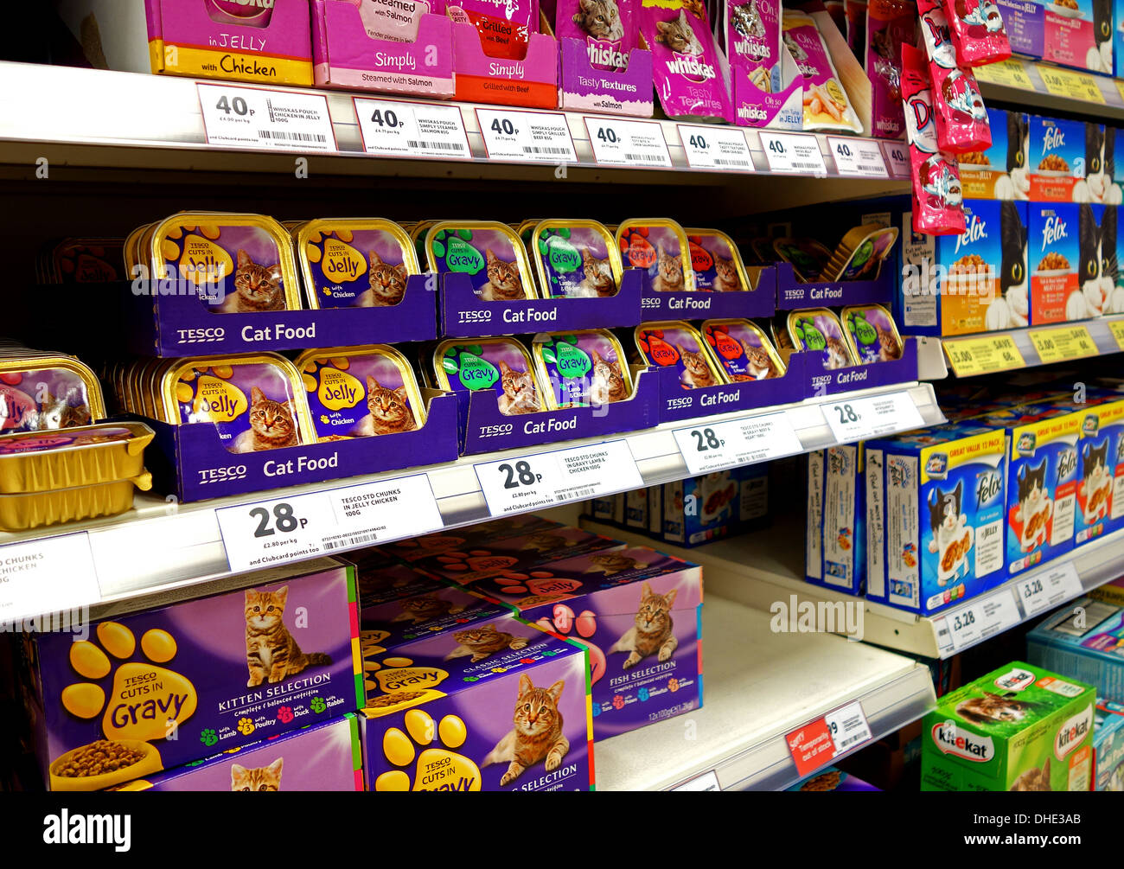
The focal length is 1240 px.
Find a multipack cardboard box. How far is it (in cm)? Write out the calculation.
Location: (1011, 733)
Edges: (922, 749), (1091, 719)
Span in pixels = √((1091 - 922)² + (749 - 719)²) = 172 px
Actual span ≈ 15.0 cm
Distance = focal length × actual span / span in pixels = 1240 × 15.0 / 172 = 108.1 cm
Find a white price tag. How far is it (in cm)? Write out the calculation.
Location: (327, 520)
Edges: (224, 541), (435, 502)
Span in pixels = √((435 - 224)² + (541 - 502)²) = 215 px
Actual span ≈ 12.2 cm
Distance = focal length × actual span / span in pixels = 1240 × 12.2 / 215 = 70.4 cm
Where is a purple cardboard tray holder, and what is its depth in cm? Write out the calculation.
Location: (273, 326)
Edges: (127, 329), (435, 319)
Span in pixels = √((435 - 127)² + (329 - 319)²) = 308 px
Actual span ≈ 17.9 cm
Distance = focal length × actual span / span in pixels = 1240 × 17.9 / 308 = 72.1 cm
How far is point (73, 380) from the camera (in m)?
0.689
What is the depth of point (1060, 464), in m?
1.236
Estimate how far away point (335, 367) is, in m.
0.767
